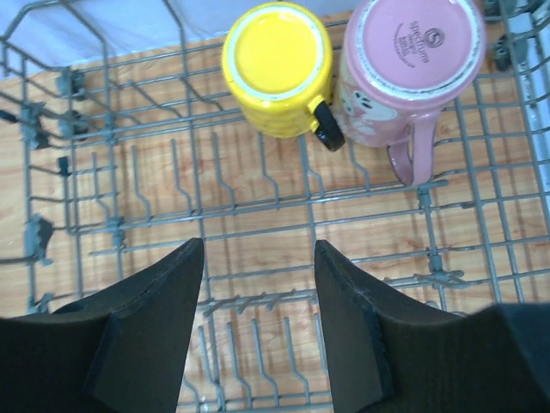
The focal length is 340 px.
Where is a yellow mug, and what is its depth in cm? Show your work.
Location: (278, 47)
Edges: (228, 86), (332, 72)
Size in pixels = √((332 − 228)² + (86 − 72)²) = 105 px
True size ≈ 7.7 cm
Distance = focal length × true size ÷ size in pixels = 340 × 7.7 ÷ 105 = 24.9 cm
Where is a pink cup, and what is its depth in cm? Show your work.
Location: (413, 53)
Edges: (343, 50), (452, 99)
Size in pixels = √((452 − 343)² + (99 − 50)²) = 120 px
True size ≈ 7.5 cm
Distance = focal length × true size ÷ size in pixels = 340 × 7.5 ÷ 120 = 21.2 cm
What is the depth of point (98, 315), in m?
0.067
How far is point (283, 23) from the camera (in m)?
0.241
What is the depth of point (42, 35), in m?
0.347
